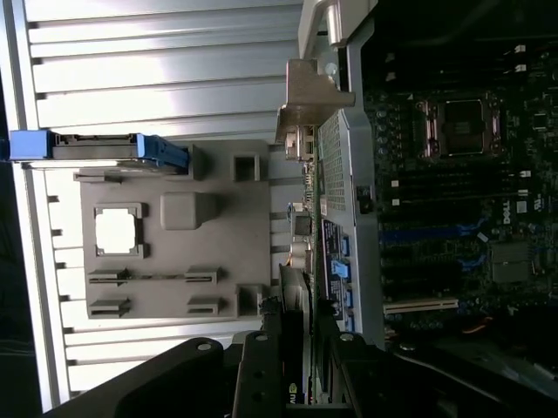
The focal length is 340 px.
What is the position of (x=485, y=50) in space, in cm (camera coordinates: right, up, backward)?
(22.9, 18.0, -37.5)

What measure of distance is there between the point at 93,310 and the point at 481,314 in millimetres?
440

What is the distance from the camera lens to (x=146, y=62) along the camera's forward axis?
0.392 metres

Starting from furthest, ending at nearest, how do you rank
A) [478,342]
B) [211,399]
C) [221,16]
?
[221,16] → [478,342] → [211,399]

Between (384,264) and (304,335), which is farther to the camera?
(384,264)

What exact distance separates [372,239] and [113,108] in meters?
0.332

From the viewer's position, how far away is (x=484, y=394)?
7.7cm

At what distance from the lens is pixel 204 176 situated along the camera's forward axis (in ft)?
1.299

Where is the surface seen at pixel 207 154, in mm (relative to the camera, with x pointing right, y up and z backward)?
(-81, 68, -395)

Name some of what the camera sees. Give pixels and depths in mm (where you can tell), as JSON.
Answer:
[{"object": "gpu", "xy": [302, 261]}, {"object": "tray", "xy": [174, 261], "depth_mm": 400}]

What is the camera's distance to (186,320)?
41.2cm

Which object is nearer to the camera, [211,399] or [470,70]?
[211,399]

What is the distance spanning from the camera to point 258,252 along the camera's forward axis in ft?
1.320

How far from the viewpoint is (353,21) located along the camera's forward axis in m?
0.233

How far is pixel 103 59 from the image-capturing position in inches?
15.43

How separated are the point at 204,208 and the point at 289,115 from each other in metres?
0.191

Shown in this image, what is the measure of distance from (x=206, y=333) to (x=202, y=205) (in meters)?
0.198

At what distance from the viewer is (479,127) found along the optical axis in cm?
38.0
